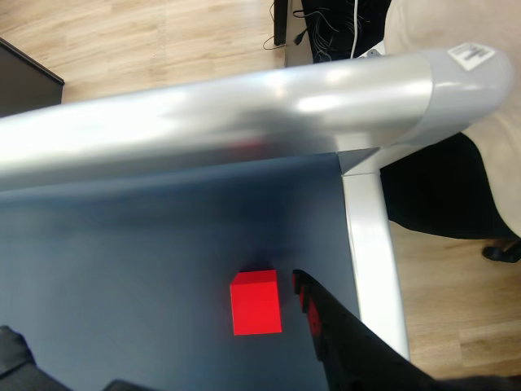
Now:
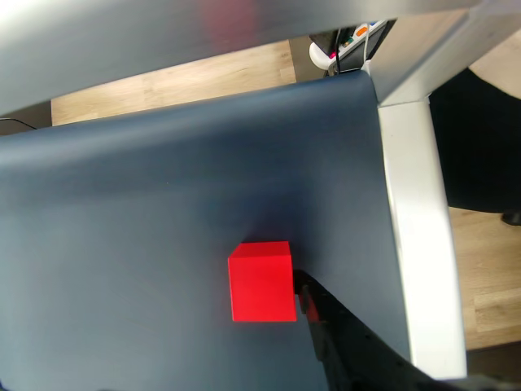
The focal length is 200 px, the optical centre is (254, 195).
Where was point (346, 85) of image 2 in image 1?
moved
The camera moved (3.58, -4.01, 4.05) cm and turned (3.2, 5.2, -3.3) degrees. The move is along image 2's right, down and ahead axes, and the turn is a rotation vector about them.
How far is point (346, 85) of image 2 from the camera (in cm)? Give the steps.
Match in image 1: it moved, so can't triangulate
Estimated depth ≈ 12.1 cm
